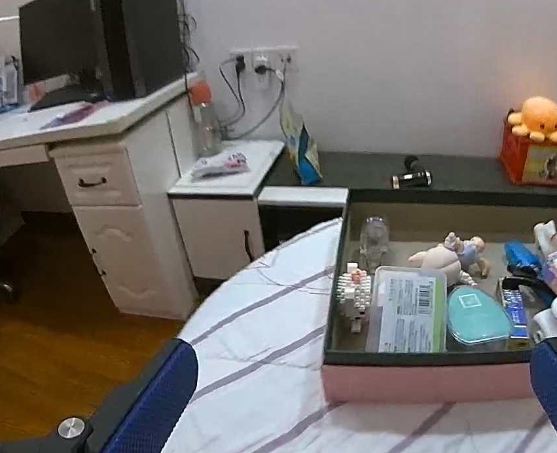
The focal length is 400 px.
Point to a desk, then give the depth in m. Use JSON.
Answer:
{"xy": [63, 148], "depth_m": 1.062}

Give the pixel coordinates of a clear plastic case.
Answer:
[411, 309]

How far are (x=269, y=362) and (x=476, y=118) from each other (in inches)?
49.00

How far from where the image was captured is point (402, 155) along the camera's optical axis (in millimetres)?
1356

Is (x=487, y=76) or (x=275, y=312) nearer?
(x=275, y=312)

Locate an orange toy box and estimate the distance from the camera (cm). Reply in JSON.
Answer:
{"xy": [554, 161], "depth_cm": 103.3}

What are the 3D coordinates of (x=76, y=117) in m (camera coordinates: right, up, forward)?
(-0.638, 0.324, 1.104)

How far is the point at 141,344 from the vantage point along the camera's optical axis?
129.4cm

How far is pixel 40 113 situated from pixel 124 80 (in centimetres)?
47.2

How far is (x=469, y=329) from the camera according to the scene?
0.274m

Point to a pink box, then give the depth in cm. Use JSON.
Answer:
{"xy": [488, 380], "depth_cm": 24.1}

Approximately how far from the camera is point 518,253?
1.183ft

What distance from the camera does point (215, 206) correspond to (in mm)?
1230

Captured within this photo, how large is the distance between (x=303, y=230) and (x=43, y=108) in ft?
3.725

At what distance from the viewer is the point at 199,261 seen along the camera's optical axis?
1.387 metres

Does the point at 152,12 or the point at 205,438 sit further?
the point at 152,12

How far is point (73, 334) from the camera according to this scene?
4.468 feet

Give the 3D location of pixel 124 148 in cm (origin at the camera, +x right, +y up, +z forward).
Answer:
(-42.4, 20.5, 102.4)

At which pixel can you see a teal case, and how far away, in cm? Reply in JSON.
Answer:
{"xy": [476, 325], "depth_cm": 27.5}

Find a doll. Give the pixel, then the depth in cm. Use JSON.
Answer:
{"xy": [446, 256], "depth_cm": 34.1}

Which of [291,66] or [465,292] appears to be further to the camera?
[291,66]

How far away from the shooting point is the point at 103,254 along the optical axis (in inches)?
49.93

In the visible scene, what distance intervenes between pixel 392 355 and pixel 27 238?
2.364m
